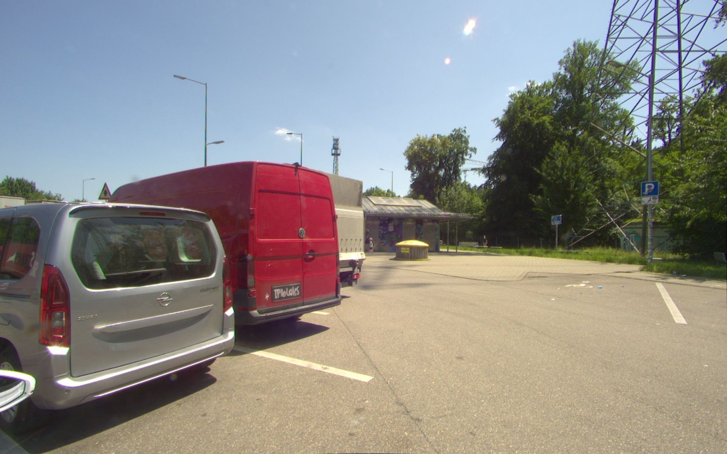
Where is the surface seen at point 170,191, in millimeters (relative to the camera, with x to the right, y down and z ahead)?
(-3182, -675, 6123)

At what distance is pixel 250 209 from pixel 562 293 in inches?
339

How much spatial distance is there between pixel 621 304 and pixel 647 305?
1.62 feet

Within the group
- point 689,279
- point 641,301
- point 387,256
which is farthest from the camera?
point 387,256

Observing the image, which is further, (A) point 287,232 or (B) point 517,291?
(B) point 517,291

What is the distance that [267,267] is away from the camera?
16.5 feet

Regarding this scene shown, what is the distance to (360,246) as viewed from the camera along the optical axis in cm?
949

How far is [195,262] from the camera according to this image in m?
4.15

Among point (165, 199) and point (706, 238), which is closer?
point (165, 199)

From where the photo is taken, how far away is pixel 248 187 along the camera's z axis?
498 centimetres

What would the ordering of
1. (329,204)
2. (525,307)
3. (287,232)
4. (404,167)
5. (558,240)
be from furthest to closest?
(404,167), (558,240), (525,307), (329,204), (287,232)

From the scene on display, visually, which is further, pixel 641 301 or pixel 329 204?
pixel 641 301

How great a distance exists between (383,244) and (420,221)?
3618 millimetres

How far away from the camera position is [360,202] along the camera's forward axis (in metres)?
9.57

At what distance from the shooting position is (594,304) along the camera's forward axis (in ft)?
27.1

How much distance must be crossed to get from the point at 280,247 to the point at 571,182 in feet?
104

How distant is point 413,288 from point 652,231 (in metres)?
35.2

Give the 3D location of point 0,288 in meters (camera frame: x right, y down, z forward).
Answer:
(-2.81, 0.41, 2.87)

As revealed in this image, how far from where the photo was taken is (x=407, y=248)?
20880 millimetres

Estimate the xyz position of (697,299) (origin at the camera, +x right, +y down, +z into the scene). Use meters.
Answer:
(8.07, 1.53, 9.00)

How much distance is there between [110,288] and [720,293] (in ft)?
44.9

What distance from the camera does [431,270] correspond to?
1654 cm

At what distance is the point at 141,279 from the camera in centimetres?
313
